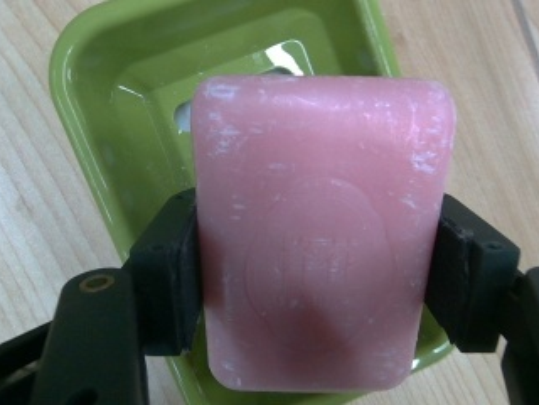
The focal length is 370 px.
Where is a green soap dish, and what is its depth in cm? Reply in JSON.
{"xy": [137, 51], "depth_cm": 10.7}
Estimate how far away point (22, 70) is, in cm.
12.7
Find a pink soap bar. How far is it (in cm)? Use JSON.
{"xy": [324, 149], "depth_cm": 5.8}
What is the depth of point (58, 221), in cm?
13.0
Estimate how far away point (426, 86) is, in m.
0.058
